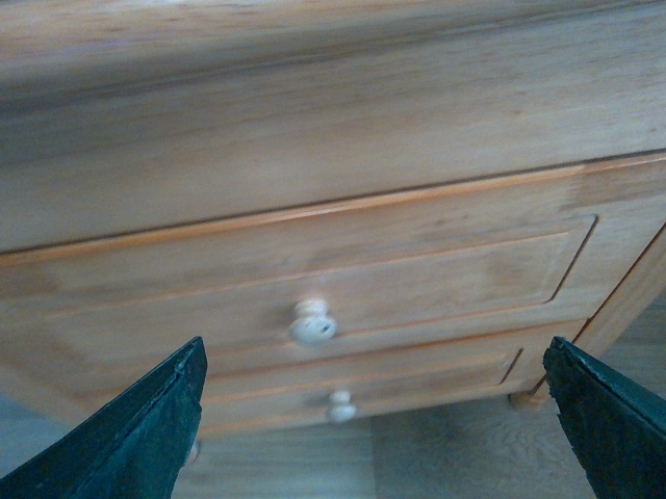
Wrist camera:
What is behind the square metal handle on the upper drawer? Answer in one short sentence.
The upper drawer doesn't have a square metal handle; it has a pale, rounded knob on its front.
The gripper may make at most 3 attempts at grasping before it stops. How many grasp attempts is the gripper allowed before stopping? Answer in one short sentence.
The gripper is allowed at most 3 grasp attempts.
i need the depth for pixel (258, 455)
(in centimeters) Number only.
49.6
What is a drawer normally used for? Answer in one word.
Storage
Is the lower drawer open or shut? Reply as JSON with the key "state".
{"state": "shut"}
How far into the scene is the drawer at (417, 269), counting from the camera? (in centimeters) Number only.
21.0
